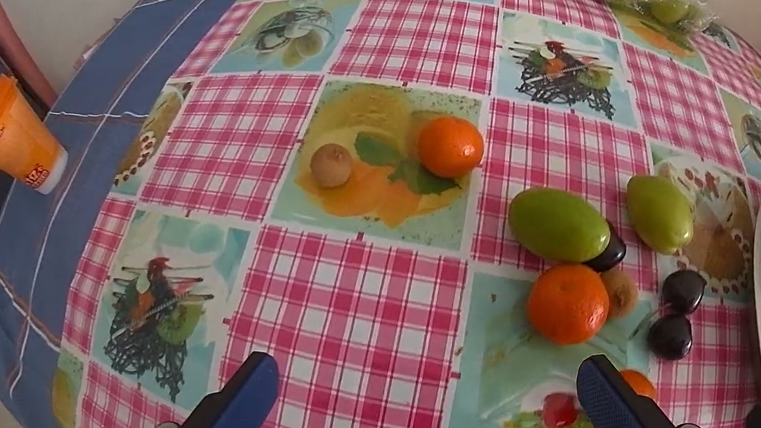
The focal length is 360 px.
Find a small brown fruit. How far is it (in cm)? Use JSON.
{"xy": [332, 164], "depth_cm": 18.9}
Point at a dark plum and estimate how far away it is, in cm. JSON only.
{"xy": [670, 335], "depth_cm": 16.0}
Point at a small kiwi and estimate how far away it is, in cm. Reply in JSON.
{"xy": [622, 287], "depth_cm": 16.5}
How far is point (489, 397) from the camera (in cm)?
16.6
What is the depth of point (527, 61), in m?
0.248
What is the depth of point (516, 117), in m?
0.227
